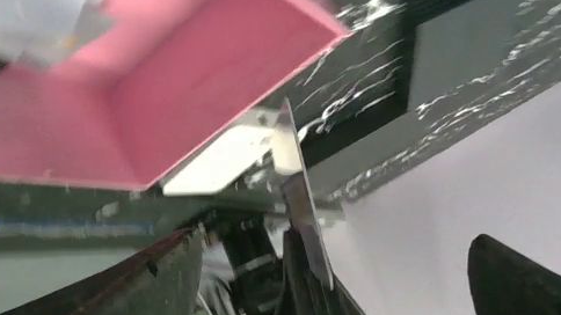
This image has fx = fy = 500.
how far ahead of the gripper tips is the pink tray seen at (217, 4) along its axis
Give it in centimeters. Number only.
16.5
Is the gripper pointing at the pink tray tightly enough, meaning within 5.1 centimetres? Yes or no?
no
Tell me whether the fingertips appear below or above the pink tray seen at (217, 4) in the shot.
below
